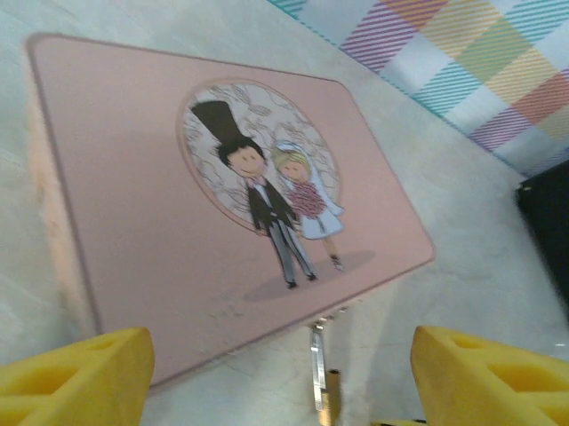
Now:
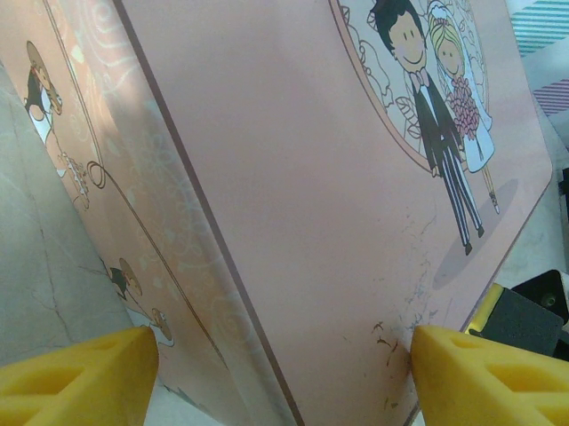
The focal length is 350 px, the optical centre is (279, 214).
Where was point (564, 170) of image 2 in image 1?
[518, 192]
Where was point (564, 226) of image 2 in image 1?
[534, 239]
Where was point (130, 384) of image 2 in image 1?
on the gripper
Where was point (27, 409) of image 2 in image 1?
on the gripper
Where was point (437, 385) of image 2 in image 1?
on the gripper
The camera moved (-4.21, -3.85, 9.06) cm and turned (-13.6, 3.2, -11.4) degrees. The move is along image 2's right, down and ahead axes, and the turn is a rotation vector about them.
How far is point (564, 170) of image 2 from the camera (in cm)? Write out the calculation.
Same point in image 1: (518, 192)
Lens distortion: small
Without the rotation = (518, 192) rotated by (13.6, -3.2, 11.4) degrees = (504, 155)
Parallax in x = 504 − 564 = -60 px
Pixels from centre = 504 − 279 = 225 px
Depth = (focal length × move right − pixels from centre × move ahead) / parallax = (350 × (-4.21) − 225 × 9.06) / (-60) = (-1473.5 − 2038.5) / (-60) = -3512 / (-60) = 58.5 cm
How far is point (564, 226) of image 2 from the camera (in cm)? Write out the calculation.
Same point in image 1: (534, 239)
Lens distortion: small
Without the rotation = (534, 239) rotated by (13.6, -3.2, 11.4) degrees = (503, 203)
Parallax in x = 503 − 564 = -61 px
Pixels from centre = 503 − 279 = 224 px
Depth = (focal length × move right − pixels from centre × move ahead) / parallax = (350 × (-4.21) − 224 × 9.06) / (-61) = (-1473.5 − 2029.44) / (-61) = -3502.94 / (-61) = 57.4 cm
